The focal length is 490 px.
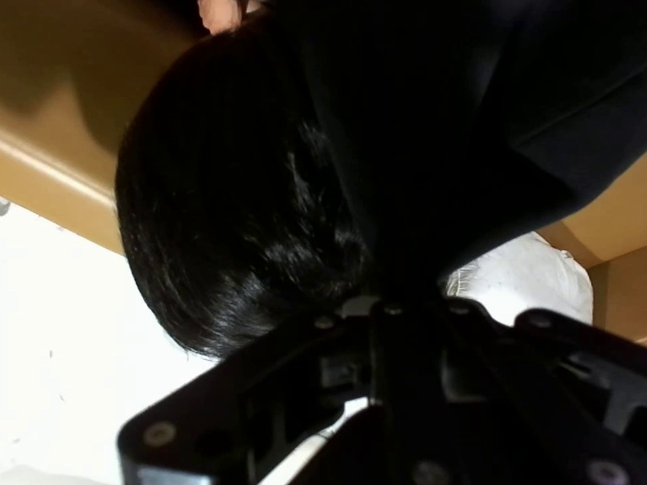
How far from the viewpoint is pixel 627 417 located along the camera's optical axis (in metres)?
0.106

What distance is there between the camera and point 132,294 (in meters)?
1.209

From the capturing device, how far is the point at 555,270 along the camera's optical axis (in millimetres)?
1316

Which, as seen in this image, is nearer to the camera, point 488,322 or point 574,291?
point 488,322

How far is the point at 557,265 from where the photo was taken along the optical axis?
1.334m

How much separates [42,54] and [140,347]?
2.843ft

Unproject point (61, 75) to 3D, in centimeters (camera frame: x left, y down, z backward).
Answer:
(38.3, -24.5, -71.4)

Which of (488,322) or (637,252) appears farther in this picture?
(637,252)

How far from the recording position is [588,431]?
0.257 feet

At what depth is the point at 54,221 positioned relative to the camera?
78.8cm

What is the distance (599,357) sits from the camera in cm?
10.9

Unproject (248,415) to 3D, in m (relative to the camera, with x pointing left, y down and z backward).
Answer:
(0.015, 0.034, -0.096)

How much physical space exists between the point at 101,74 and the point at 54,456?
5.466ft

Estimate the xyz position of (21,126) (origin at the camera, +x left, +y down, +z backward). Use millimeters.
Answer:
(417, -160, -672)

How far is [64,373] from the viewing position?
4.691ft

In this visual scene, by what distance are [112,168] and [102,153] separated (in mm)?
27

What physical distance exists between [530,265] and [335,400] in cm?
120.8

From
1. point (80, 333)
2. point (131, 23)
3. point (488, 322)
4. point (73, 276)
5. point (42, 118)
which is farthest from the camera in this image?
point (80, 333)

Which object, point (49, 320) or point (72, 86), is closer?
point (72, 86)

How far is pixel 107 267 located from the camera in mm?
1135

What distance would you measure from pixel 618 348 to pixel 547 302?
1.223m

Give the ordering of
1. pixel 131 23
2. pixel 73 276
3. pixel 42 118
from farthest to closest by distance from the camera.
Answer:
pixel 73 276, pixel 131 23, pixel 42 118

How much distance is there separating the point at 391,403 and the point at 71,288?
1246 millimetres
